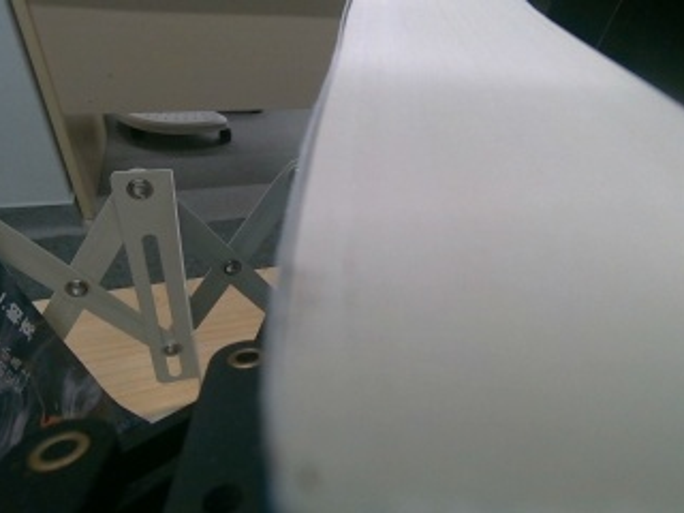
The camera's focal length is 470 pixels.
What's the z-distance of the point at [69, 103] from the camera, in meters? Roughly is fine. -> Approx. 1.24 m
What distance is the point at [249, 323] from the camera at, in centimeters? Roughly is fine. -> Approx. 34 cm
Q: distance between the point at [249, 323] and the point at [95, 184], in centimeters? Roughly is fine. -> Approx. 142 cm
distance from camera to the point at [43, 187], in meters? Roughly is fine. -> Approx. 1.33 m
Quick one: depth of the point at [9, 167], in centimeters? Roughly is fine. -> Approx. 128 cm
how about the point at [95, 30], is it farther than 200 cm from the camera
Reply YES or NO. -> NO
